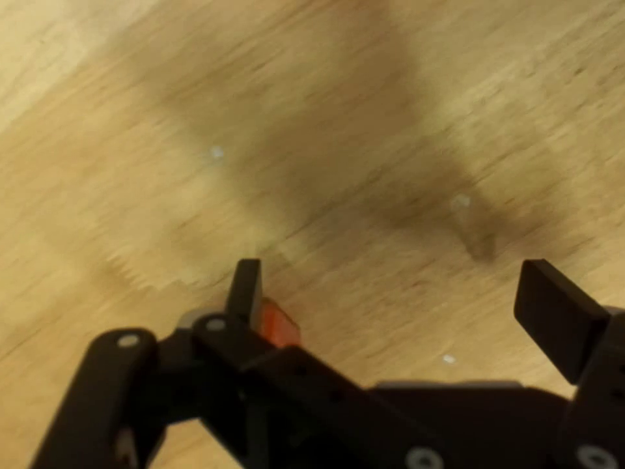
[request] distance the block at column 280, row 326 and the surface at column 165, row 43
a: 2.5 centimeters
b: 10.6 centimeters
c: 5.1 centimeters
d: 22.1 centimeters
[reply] b: 10.6 centimeters
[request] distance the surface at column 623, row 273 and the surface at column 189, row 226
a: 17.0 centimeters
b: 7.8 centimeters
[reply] a: 17.0 centimeters
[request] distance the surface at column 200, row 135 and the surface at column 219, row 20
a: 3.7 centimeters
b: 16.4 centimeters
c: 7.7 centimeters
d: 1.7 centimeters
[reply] a: 3.7 centimeters
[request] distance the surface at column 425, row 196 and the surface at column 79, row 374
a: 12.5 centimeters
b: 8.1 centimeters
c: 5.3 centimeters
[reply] a: 12.5 centimeters
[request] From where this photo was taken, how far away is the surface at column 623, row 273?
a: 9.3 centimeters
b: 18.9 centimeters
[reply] b: 18.9 centimeters
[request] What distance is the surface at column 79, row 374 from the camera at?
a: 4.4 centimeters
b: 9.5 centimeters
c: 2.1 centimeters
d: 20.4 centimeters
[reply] b: 9.5 centimeters
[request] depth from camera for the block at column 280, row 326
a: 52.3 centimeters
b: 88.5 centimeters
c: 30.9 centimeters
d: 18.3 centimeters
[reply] d: 18.3 centimeters
